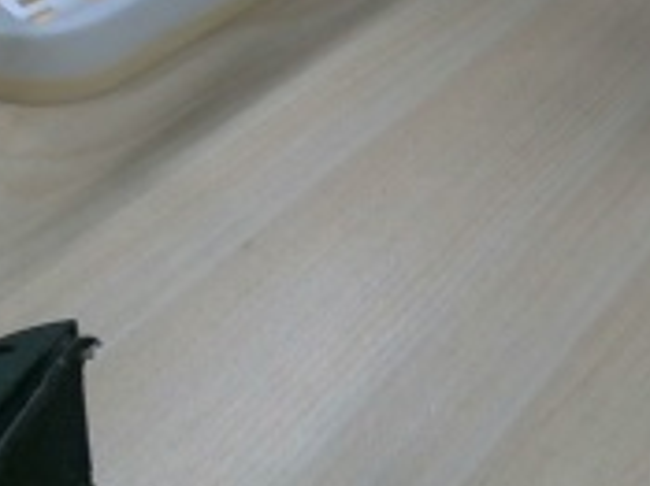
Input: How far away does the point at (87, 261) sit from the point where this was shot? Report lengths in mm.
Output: 198 mm
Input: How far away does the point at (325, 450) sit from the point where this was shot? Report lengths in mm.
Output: 171 mm
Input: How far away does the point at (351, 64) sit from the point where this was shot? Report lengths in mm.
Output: 256 mm
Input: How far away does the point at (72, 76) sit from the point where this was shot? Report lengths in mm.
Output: 226 mm
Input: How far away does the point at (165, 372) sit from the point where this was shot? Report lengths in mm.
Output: 180 mm
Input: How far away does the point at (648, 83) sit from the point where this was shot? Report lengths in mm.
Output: 266 mm
